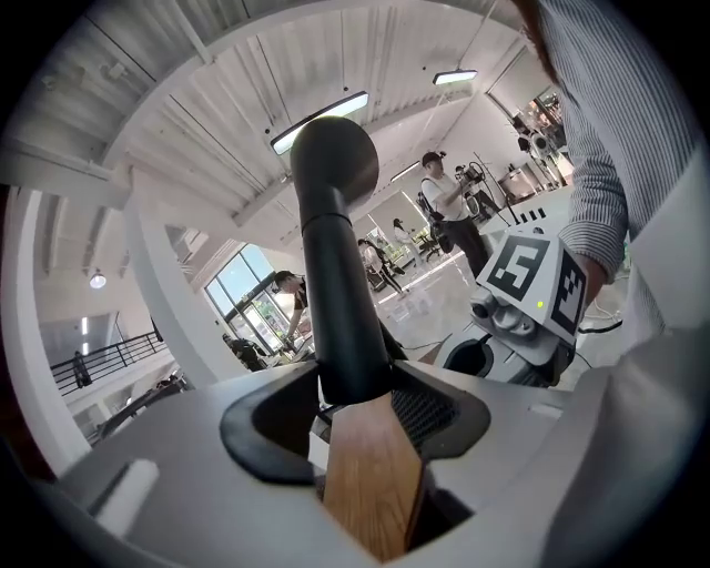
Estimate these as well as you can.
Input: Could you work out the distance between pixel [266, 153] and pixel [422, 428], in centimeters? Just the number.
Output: 249.4
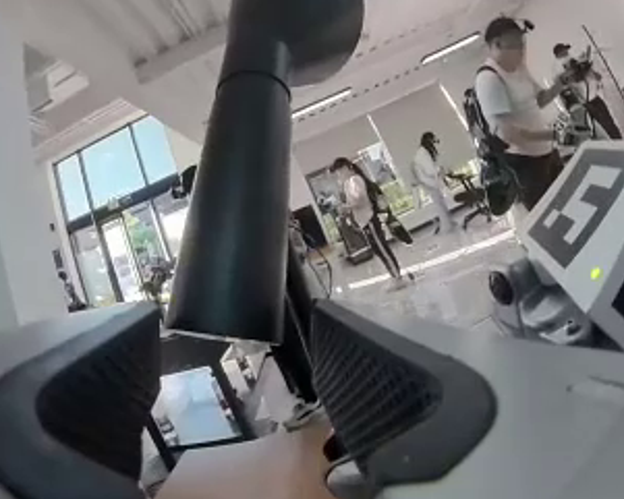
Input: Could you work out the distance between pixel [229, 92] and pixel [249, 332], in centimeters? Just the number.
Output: 11.4
